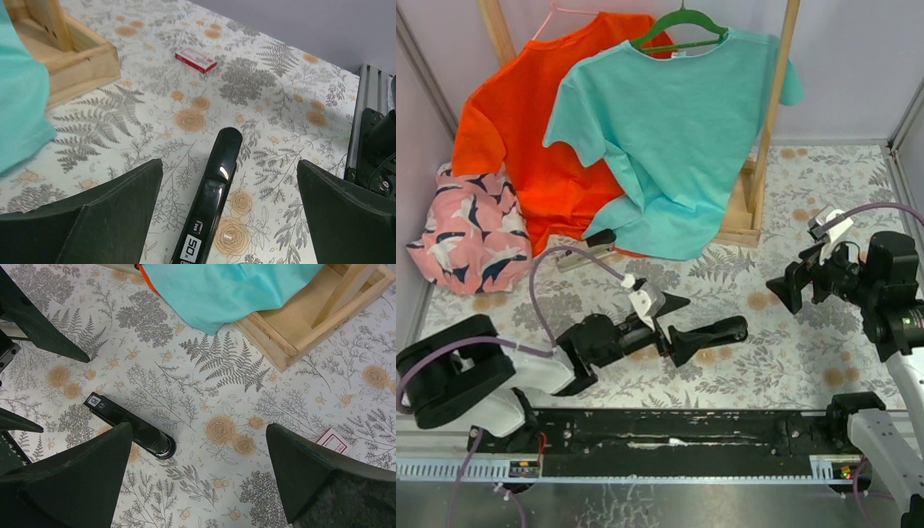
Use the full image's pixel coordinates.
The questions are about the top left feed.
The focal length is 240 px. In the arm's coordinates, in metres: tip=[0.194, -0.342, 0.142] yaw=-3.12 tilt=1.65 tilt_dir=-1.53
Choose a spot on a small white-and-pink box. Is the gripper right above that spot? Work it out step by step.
Small white-and-pink box: pixel (195, 59)
Spot straight below the gripper: (209, 223)
Error right in the image ≈ -0.047 m
Error up in the image ≈ 0.312 m
Image right, in the arm's axes = (cos(yaw), sin(yaw)) = (cos(-3.12), sin(-3.12)) = (-1.000, -0.022)
Image up, in the arm's axes = (-sin(yaw), cos(yaw)) = (0.022, -1.000)
Move = error right × image right + error up × image up = -0.047 × (-1.000, -0.022) + 0.312 × (0.022, -1.000) = (0.054, -0.311) m
Goal = tip + move = (0.194, -0.342) + (0.054, -0.311) = (0.248, -0.653) m
Distance to move = √(0.054² + (-0.311)²) = 0.316 m
Lined up (within 0.02 m)? 0.316 ≥ 0.02, so no
